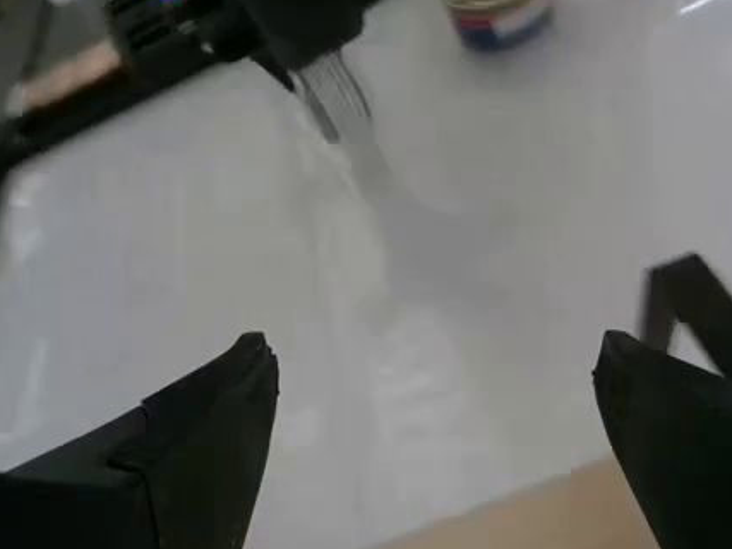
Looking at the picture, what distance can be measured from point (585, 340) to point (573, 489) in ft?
0.32

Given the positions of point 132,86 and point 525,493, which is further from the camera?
point 132,86

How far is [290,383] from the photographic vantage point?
14.03 inches

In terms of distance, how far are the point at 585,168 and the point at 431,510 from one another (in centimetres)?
22.7

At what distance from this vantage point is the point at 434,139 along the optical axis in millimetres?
417

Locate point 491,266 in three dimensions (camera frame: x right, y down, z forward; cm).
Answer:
(7.7, -0.5, 34.1)

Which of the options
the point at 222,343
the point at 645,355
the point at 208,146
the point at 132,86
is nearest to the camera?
the point at 645,355

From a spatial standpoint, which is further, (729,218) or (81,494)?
(729,218)

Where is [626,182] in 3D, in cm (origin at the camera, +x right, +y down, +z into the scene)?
(16.0, -5.6, 33.4)

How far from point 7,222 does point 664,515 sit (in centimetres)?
67.8

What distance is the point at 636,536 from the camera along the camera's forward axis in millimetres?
202

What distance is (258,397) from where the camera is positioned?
0.09 m

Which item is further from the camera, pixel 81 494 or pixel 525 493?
pixel 525 493

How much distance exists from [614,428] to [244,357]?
0.07m

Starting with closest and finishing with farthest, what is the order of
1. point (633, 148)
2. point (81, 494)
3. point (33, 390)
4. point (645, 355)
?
point (81, 494), point (645, 355), point (633, 148), point (33, 390)

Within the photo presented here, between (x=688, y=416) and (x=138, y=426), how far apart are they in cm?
7.4

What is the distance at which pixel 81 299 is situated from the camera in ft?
1.59

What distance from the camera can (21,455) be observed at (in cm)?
41.6

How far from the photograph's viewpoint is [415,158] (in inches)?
16.30

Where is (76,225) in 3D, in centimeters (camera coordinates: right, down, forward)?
(-28.2, -4.8, 54.6)

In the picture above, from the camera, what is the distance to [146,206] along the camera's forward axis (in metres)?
0.52

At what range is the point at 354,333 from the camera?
357mm

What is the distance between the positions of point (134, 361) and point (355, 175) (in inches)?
8.56
